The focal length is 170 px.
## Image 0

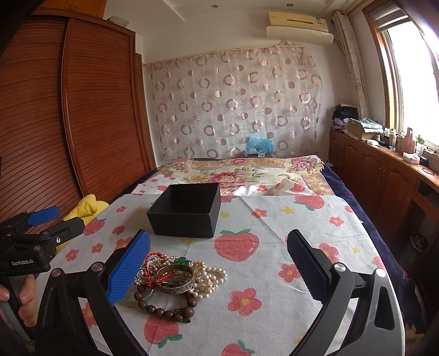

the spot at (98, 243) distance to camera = 299 millimetres
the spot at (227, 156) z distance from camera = 2246 millimetres
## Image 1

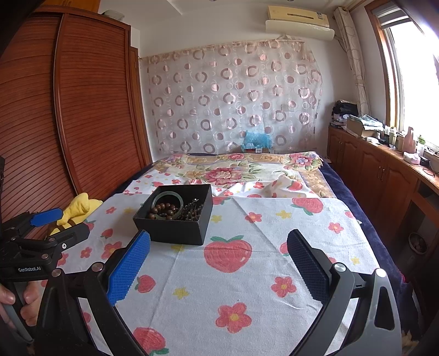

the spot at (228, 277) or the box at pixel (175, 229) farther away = the box at pixel (175, 229)
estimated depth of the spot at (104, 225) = 344 millimetres
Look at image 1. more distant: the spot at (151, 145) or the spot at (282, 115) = the spot at (151, 145)
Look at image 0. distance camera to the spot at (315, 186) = 976 millimetres
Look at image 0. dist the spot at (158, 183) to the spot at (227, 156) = 1277 millimetres
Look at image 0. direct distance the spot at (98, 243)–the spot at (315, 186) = 1135 millimetres
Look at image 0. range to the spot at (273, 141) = 2048 millimetres
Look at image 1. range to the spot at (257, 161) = 1341 millimetres
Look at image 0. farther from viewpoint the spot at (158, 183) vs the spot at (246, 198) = the spot at (158, 183)
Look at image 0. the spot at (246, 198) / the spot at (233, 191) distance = 608 millimetres
